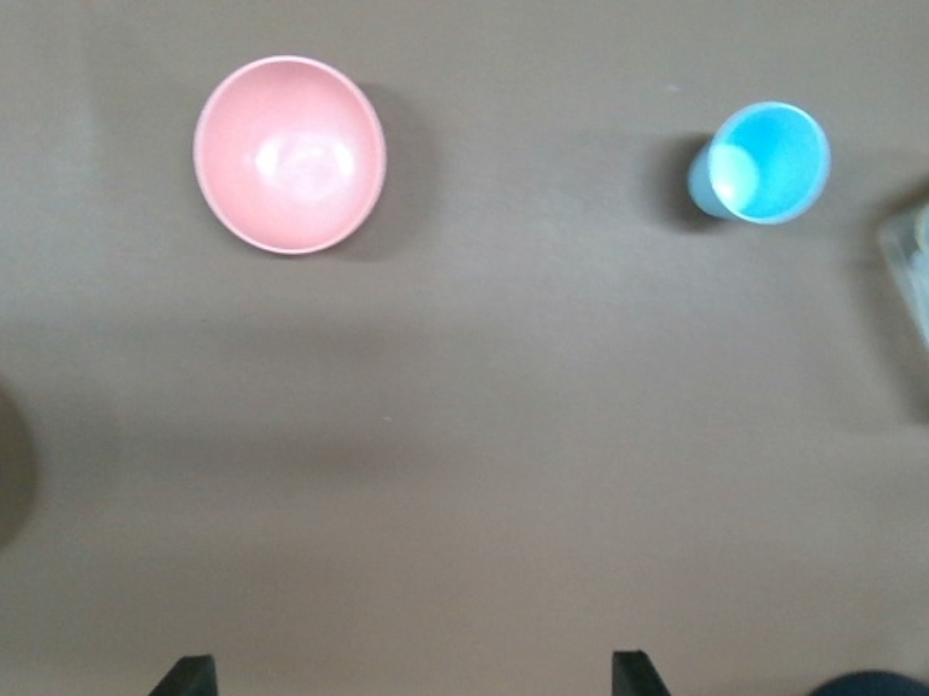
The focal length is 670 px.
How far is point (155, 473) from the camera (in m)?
0.581
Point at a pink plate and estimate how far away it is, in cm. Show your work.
Location: (290, 139)
Endpoints: (290, 58), (290, 253)
Span in the image = 253 − 58 = 195 px
Physical span ≈ 13.6 cm
Distance = focal length × physical span / span in the image = 670 × 13.6 / 195 = 46.7 cm
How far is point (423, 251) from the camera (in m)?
0.540
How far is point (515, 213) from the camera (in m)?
0.532
